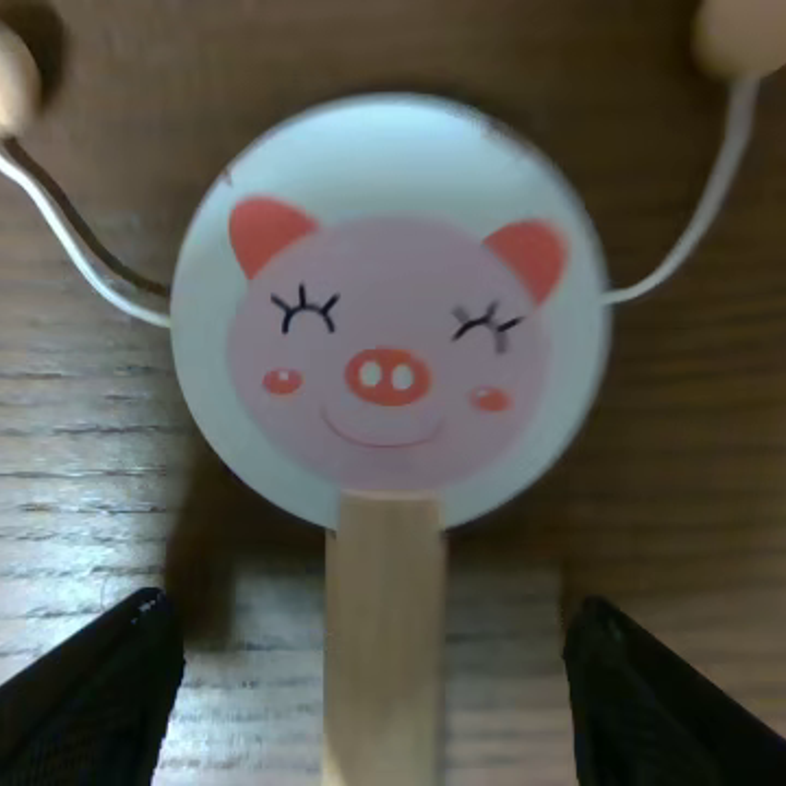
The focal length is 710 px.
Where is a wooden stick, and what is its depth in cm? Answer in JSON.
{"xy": [387, 557], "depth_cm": 8.5}
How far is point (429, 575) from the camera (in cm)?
8.6
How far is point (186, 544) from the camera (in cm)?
9.6
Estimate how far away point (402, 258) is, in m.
0.081
